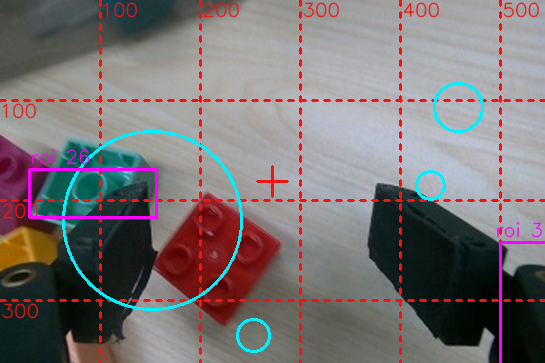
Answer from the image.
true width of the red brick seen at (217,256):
3.2 cm.
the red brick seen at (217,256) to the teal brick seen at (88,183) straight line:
5.6 cm.
